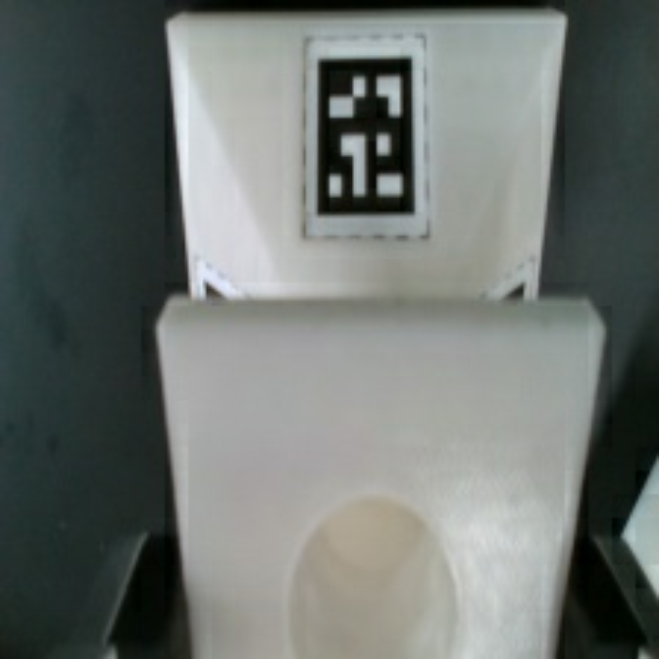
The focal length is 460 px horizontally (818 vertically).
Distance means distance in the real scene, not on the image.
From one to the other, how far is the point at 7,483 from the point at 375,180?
0.134m

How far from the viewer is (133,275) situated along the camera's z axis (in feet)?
0.415

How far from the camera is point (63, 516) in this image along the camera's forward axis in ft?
0.481

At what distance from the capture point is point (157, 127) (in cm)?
11.7

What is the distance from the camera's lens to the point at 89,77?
0.376 feet

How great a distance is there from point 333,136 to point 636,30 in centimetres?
8.1

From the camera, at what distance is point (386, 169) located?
78mm

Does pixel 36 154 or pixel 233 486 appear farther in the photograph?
pixel 36 154

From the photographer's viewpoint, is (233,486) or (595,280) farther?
(595,280)

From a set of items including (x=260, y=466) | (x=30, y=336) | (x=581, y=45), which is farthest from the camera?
(x=30, y=336)

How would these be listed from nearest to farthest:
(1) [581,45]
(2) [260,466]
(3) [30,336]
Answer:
(2) [260,466]
(1) [581,45]
(3) [30,336]

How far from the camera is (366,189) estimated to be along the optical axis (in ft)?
0.256

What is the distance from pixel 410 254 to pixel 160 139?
0.236ft

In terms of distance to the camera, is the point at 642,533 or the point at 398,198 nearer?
the point at 398,198

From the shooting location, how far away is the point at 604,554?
76 millimetres

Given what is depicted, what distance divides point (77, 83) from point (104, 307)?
0.111ft

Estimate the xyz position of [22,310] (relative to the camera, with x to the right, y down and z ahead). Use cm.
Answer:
(-8.7, -0.2, 13.0)

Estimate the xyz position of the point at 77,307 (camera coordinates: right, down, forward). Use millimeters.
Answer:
(-71, -3, 129)

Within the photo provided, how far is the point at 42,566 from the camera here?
15.2cm

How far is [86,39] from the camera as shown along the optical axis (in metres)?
0.112

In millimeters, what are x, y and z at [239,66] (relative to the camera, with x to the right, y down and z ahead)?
(-15, -24, 76)
